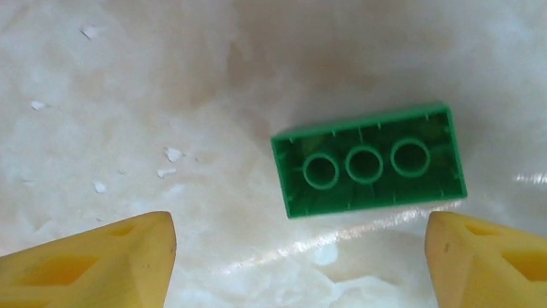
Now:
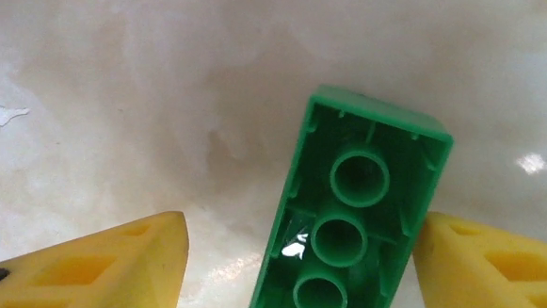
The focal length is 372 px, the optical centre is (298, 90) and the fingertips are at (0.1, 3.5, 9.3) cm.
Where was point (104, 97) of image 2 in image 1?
[161, 20]
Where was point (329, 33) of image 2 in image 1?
out of view
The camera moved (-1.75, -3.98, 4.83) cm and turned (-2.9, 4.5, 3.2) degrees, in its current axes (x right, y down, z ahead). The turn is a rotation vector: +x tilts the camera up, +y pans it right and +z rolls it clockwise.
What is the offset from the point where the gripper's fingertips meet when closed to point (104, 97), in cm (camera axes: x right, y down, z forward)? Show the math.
Match in image 1: (161, 20)
Lens distortion: small
Without the rotation = (161, 20) rotated by (2.9, -4.5, -3.2) degrees = (121, 7)
Disparity in y = 7 - 97 = -90 px
Pixels from centre = 7 - 90 = -83 px
Depth = (focal length · move down - pixels from centre · move ahead) / disparity = (372 · (-3.98) - (-83) · 4.83) / (-90) = (-1480.56 - (-400.89)) / (-90) = -1079.67 / (-90) = 12.0 cm
Right of the camera = (x - centre x) · depth / focal length = (104 - 298) · 12.0 / 372 = -6.3 cm
Down from the camera = (y - centre y) · depth / focal length = (97 - 90) · 12.0 / 372 = 0.2 cm
From the fingertips = (right, down, depth) - fingertips = (-6.3, 0.2, 12.0) - (0.1, 3.5, 9.3) = (-6.4, -3.3, 2.7) cm
Between the fingers? no
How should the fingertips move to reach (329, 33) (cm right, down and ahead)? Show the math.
Match in image 1: out of view, so can't triangulate
Depth by eye ≈ 10.0 cm
Right of the camera = (x - centre x) · depth / focal length = (329 - 298) · 10.0 / 372 = 0.8 cm
Down from the camera = (y - centre y) · depth / focal length = (33 - 90) · 10.0 / 372 = -1.5 cm
From the fingertips = (right, down, depth) - fingertips = (0.8, -1.5, 10.0) - (0.1, 3.5, 9.3) = (0.7, -5.0, 0.7) cm
Between the fingers? no
